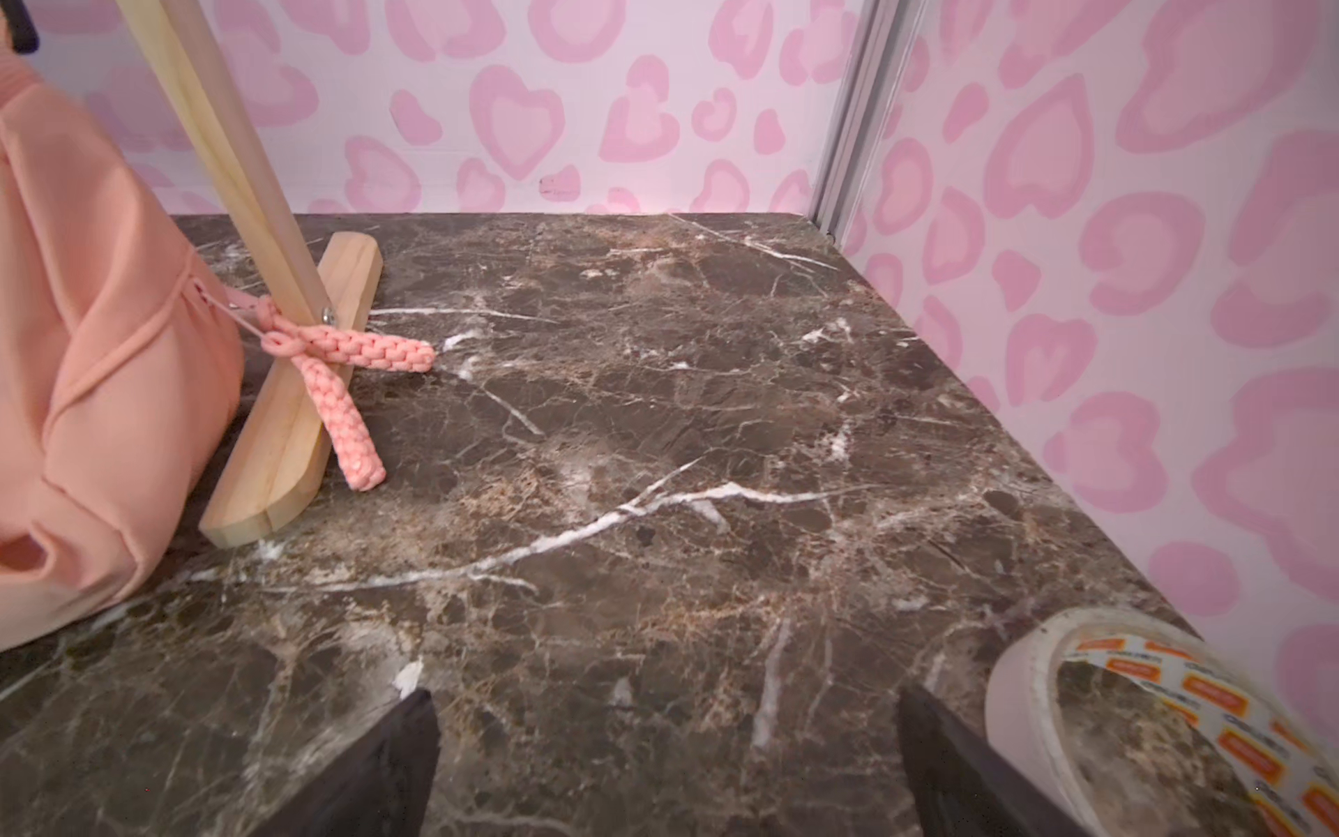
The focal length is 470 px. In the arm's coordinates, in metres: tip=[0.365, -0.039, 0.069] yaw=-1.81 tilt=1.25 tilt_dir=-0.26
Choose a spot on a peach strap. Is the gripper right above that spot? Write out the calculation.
Peach strap: at (314, 347)
Spot straight below the gripper: (667, 767)
Gap right in the image ≈ -0.171 m
Gap up in the image ≈ 0.147 m
Image right, in the arm's axes = (cos(yaw), sin(yaw)) = (cos(-1.81), sin(-1.81)) = (-0.237, -0.972)
Image up, in the arm's axes = (-sin(yaw), cos(yaw)) = (0.972, -0.237)
Move = gap right × image right + gap up × image up = -0.171 × (-0.237, -0.972) + 0.147 × (0.972, -0.237) = (0.183, 0.131) m
New position = tip + move = (0.365, -0.039) + (0.183, 0.131) = (0.548, 0.092) m
Length of the move = √(0.183² + 0.131²) = 0.225 m
Lined up (within 0.02 m)? 0.225 ≥ 0.02, so no
